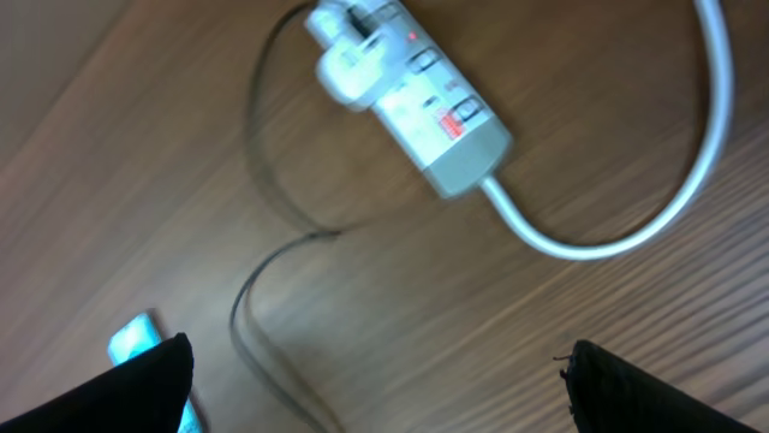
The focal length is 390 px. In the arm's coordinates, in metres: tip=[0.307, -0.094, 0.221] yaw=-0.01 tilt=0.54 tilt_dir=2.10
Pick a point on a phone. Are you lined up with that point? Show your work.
Phone: pixel (137, 337)
Spot straight below the gripper: (466, 266)
Offset right in the picture ≈ -0.350 m
Offset up in the picture ≈ -0.091 m
Picture right, in the arm's axes = (cos(yaw), sin(yaw)) = (cos(-0.01), sin(-0.01)) = (1.000, -0.010)
Picture up, in the arm's axes = (-sin(yaw), cos(yaw)) = (0.010, 1.000)
Move = offset right · picture right + offset up · picture up = -0.350 · (1.000, -0.010) + (-0.091) · (0.010, 1.000) = (-0.351, -0.087) m
Target = tip + move = (0.307, -0.094) + (-0.351, -0.087) = (-0.044, -0.181) m
Distance to move = √((-0.351)² + (-0.087)²) = 0.362 m
Lined up (within 0.02 m)? 0.362 ≥ 0.02, so no
